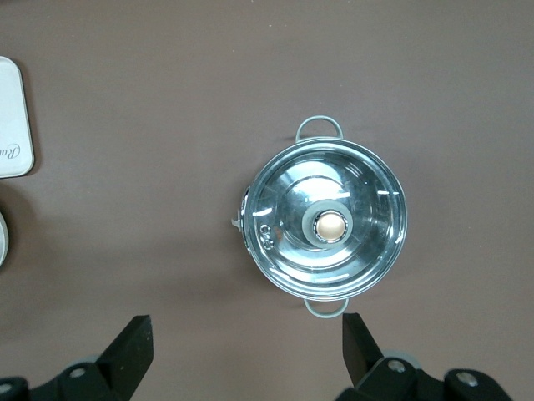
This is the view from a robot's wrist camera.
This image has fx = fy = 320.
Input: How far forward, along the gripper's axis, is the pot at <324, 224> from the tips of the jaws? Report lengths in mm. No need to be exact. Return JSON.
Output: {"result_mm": 273}
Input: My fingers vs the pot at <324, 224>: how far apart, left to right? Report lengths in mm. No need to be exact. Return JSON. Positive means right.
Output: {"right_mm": 89}
